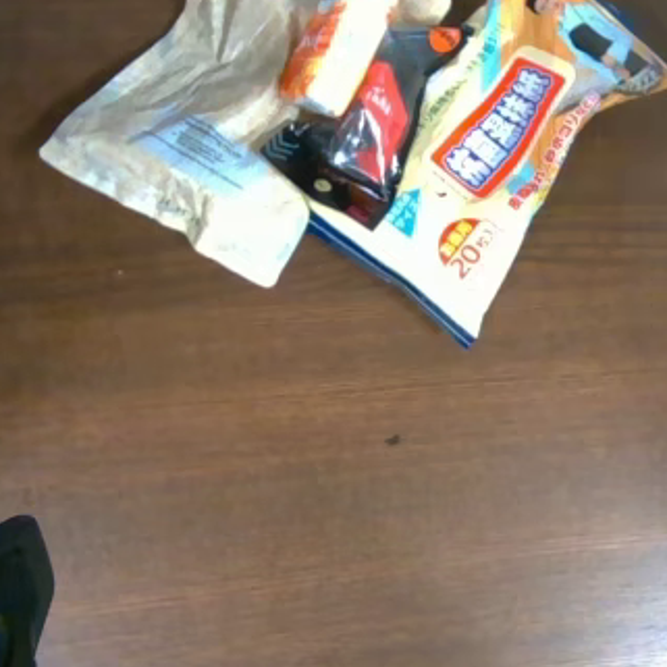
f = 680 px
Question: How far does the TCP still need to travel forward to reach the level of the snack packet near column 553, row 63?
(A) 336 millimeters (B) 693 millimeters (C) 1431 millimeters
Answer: A

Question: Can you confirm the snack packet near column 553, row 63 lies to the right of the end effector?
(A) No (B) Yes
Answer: B

